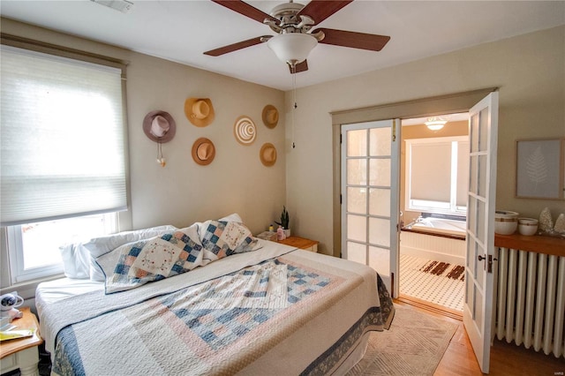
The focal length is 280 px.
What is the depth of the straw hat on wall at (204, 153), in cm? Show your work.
Opposite edges: (203, 137), (203, 166)
True size ≈ 30.2 cm
Size in pixels = 166 - 137 = 29 px
Distance from the camera = focal length · true size / size in pixels = 280 · 30.2 / 29 = 291.6 cm
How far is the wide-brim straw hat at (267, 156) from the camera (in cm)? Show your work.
Opposite edges: (268, 142), (268, 167)
True size ≈ 31.8 cm
Size in pixels = 167 - 142 = 25 px
Distance from the camera = focal length · true size / size in pixels = 280 · 31.8 / 25 = 356.2 cm
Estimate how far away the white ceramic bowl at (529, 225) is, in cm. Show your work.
Opposite edges: (517, 226), (538, 226)
True size ≈ 15.4 cm
Size in pixels = 538 - 517 = 21 px
Distance from the camera = focal length · true size / size in pixels = 280 · 15.4 / 21 = 205.3 cm
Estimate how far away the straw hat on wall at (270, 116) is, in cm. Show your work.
Opposite edges: (270, 104), (270, 129)
True size ≈ 31.8 cm
Size in pixels = 129 - 104 = 25 px
Distance from the camera = focal length · true size / size in pixels = 280 · 31.8 / 25 = 356.2 cm
